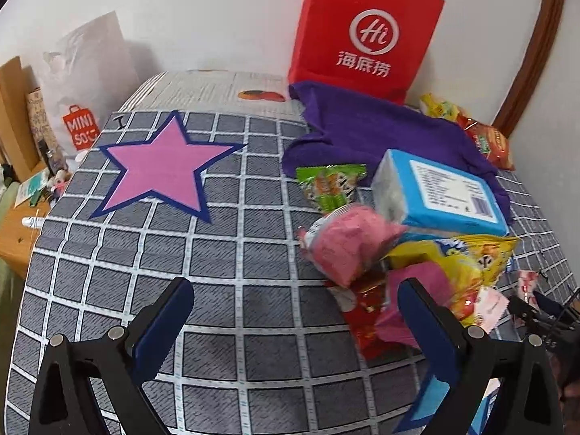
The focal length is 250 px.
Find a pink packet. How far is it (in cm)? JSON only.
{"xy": [345, 244], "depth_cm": 16.5}
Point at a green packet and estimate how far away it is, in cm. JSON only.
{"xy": [329, 187], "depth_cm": 20.1}
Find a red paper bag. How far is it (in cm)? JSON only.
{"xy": [361, 30], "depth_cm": 31.3}
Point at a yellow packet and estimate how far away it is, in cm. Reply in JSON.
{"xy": [454, 264], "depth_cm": 13.0}
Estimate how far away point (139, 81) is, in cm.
38.9
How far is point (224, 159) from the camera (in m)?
0.263
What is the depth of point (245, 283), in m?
0.179
